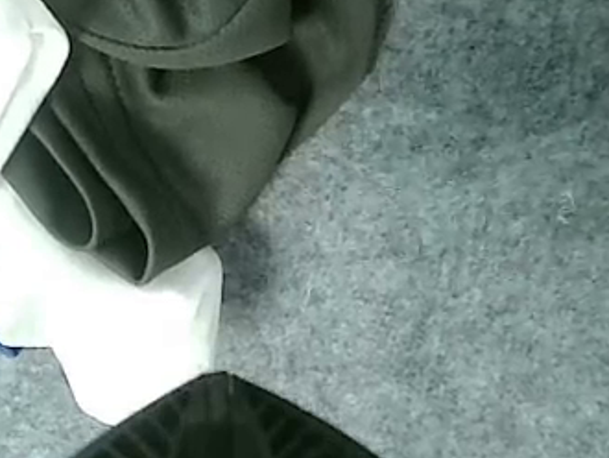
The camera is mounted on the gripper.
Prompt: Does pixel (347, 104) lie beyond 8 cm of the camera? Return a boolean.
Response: true

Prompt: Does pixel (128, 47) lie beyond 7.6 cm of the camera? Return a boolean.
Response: true

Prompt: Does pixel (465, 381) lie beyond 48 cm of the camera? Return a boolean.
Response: false

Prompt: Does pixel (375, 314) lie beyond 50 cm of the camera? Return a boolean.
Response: false

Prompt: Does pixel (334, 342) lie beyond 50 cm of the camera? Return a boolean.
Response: false

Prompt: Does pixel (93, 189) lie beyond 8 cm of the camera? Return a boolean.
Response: true

